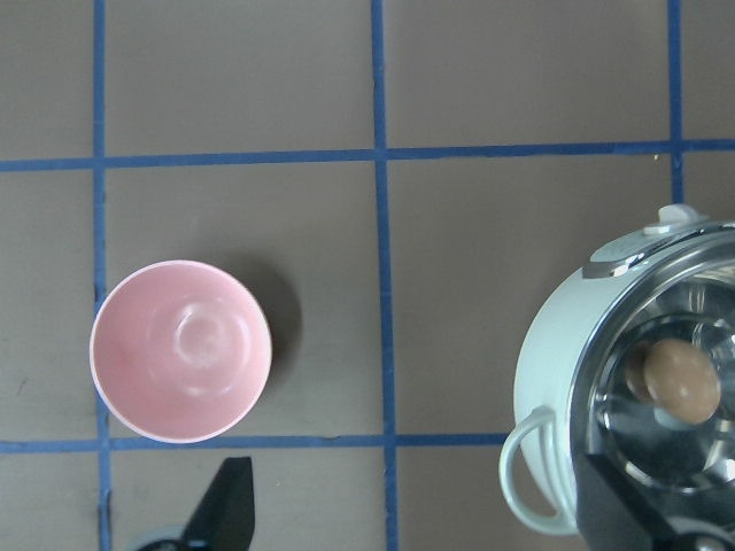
Question: Fingertips: closer than 63 cm to the pot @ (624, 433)? Reply YES or NO.
Answer: YES

Question: Fingertips: closer than 50 cm to the tan egg @ (680, 375)? Reply YES or NO.
Answer: YES

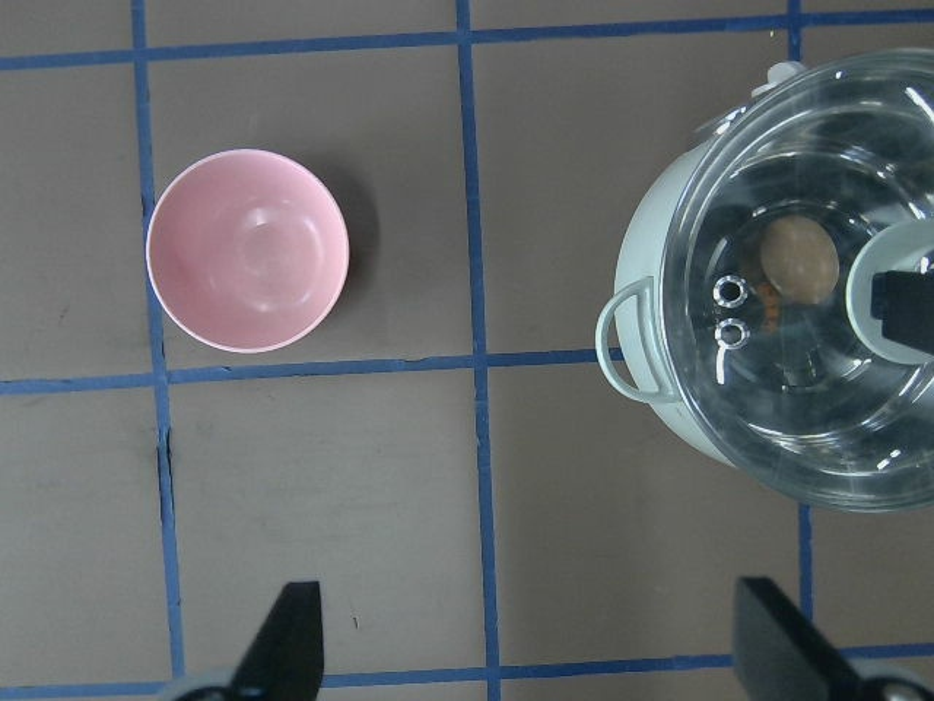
Question: Fingertips: closer than 60 cm to the tan egg? Reply YES or NO.
Answer: YES

Question: Fingertips: closer than 70 cm to the pot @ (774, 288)? Reply YES or NO.
Answer: YES

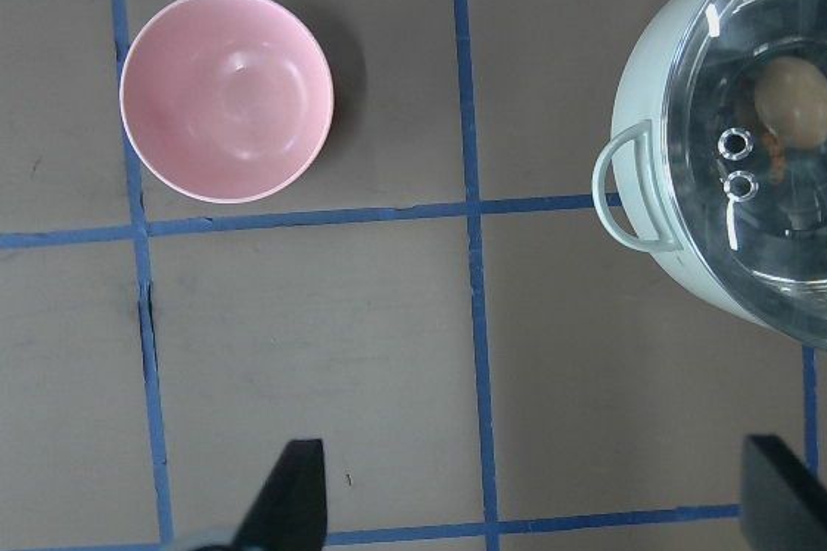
Question: Fingertips: closer than 90 cm to the pink bowl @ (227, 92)? Reply YES or NO.
Answer: YES

Question: Fingertips: closer than 48 cm to the pot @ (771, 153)? Reply YES or NO.
Answer: YES

